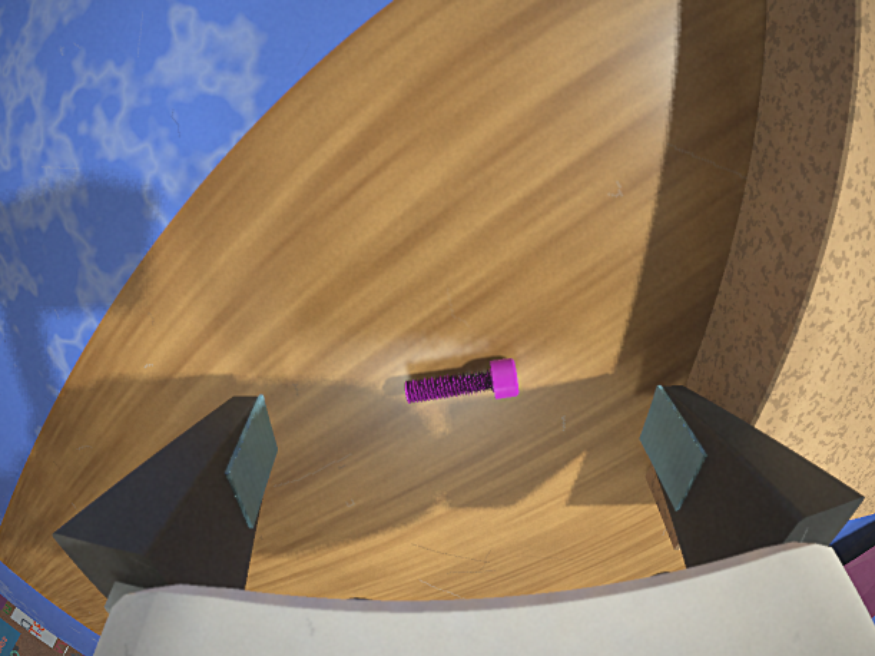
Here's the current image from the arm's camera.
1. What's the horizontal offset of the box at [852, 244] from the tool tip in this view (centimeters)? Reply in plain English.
It comes to 7.2 cm right.
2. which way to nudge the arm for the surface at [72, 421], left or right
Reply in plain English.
Looks like left.
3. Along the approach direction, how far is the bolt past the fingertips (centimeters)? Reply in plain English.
0.7 cm along the approach axis.
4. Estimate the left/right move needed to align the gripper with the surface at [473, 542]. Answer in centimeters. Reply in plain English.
0.8 cm right.
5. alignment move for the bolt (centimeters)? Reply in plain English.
Adjust 0.0 cm left and 0.5 cm up.
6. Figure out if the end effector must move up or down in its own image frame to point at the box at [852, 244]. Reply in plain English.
Shift up.
